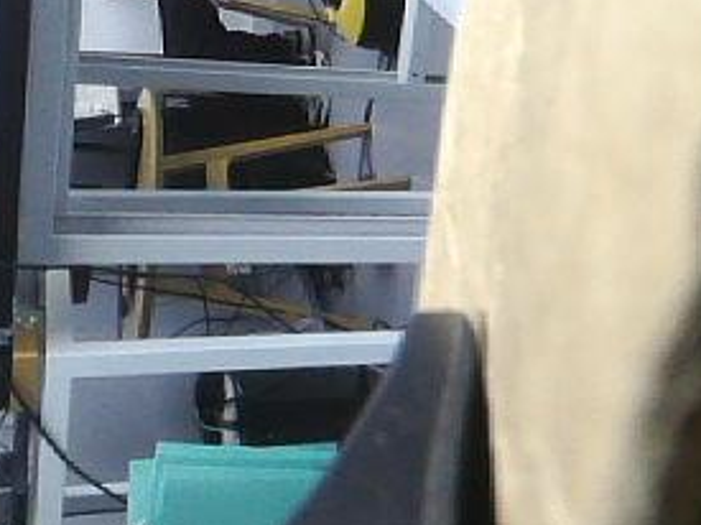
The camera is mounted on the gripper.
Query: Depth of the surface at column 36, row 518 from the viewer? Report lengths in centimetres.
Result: 245.3 cm
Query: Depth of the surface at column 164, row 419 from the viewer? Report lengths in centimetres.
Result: 277.6 cm
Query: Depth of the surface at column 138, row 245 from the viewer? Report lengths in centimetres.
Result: 232.7 cm
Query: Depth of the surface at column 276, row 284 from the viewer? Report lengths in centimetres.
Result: 389.2 cm
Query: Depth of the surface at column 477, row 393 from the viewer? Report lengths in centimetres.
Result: 10.2 cm
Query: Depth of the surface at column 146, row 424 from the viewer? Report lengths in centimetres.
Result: 273.2 cm
